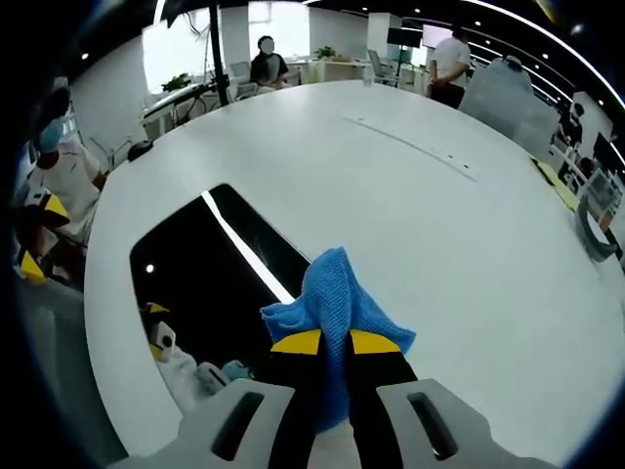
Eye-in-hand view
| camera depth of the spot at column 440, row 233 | 19 cm. |
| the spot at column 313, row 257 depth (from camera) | 17 cm. |
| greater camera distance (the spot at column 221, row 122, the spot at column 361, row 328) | The spot at column 221, row 122. |
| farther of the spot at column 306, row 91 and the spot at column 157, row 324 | The spot at column 306, row 91. |
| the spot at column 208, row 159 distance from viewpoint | 29 cm. |
